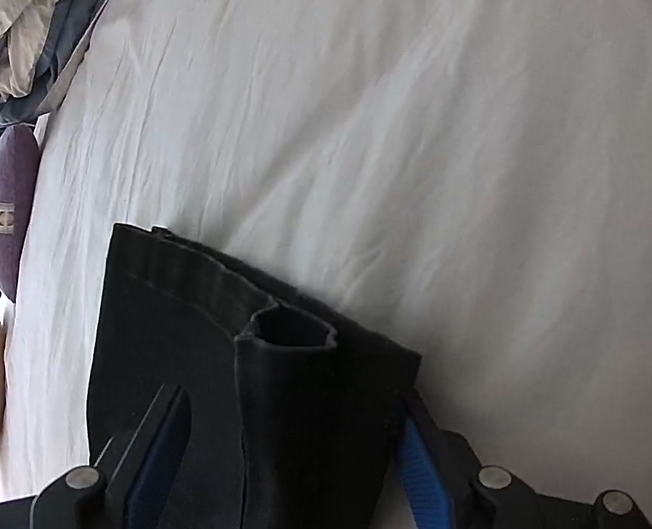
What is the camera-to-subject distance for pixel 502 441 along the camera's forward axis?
103 mm

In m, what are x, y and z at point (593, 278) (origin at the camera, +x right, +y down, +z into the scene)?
(0.065, 0.003, 0.095)

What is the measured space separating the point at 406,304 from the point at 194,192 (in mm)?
157

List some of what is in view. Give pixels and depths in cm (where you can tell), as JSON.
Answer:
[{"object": "purple cushion", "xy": [12, 207], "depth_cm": 83.5}, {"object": "tube", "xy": [291, 335]}]

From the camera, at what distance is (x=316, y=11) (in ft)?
0.621

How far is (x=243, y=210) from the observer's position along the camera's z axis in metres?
0.201

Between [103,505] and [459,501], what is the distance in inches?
2.59

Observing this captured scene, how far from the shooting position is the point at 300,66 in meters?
0.189

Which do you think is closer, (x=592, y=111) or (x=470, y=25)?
(x=592, y=111)

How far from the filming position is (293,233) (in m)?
0.173

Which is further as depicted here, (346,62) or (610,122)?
(346,62)

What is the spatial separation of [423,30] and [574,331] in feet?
0.367

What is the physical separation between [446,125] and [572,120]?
4.1 centimetres

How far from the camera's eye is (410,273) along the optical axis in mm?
133

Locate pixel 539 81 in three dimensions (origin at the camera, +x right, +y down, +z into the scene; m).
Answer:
(0.062, -0.052, 0.110)

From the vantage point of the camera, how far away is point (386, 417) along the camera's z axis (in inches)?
4.54

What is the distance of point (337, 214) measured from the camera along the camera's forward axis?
0.517 feet
